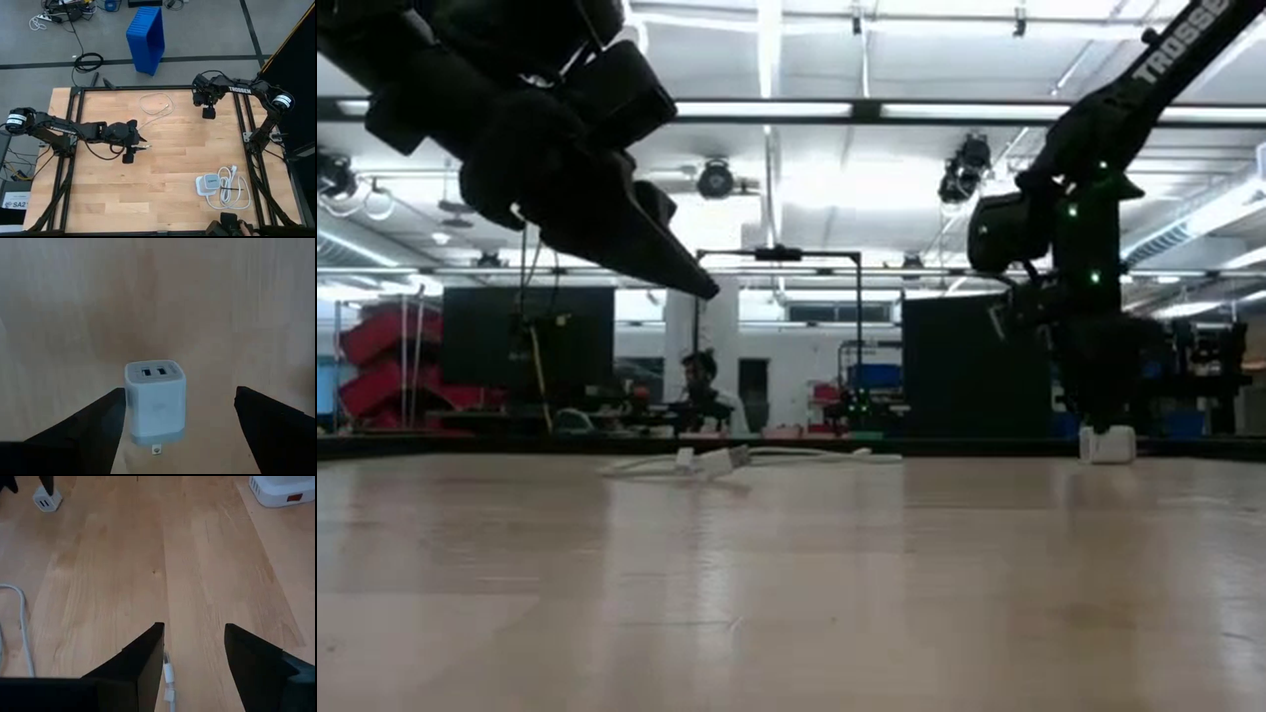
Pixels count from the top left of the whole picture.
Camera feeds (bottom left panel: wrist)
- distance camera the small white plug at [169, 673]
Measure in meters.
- 0.203 meters
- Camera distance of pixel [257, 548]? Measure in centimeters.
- 26.9 centimeters
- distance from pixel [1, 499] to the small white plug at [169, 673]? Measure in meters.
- 0.493 meters
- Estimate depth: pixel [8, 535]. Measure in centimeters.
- 37.8 centimeters
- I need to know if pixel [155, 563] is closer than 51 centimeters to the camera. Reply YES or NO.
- YES
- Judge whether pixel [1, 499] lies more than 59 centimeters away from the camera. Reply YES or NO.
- NO
